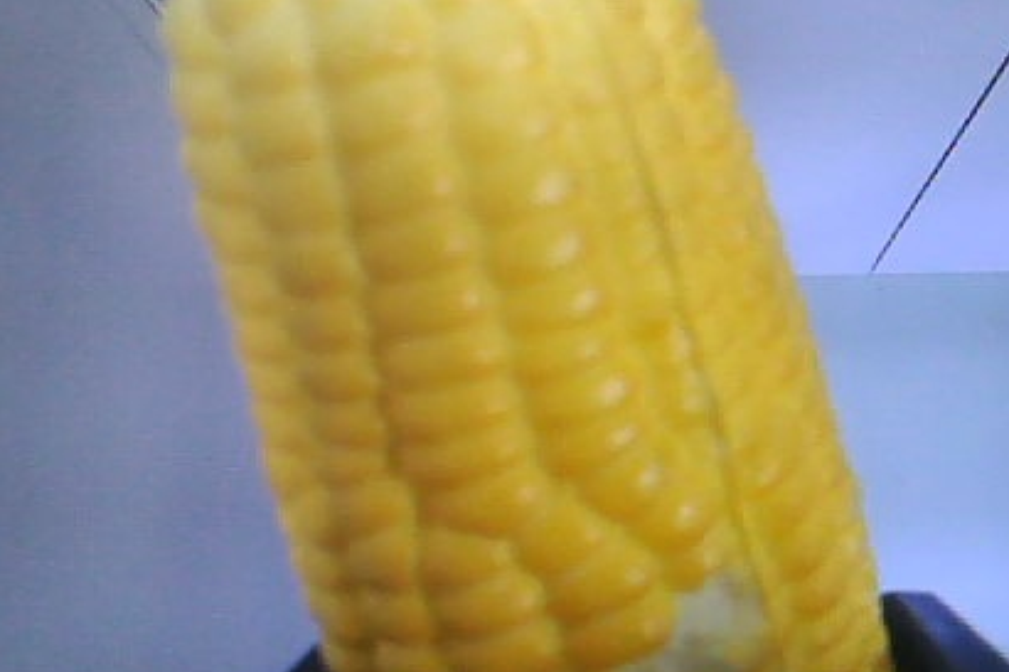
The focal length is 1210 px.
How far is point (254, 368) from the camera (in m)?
0.089
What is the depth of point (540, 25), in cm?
8.2
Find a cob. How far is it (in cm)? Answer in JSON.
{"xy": [557, 466], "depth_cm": 8.4}
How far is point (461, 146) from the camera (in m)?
0.081
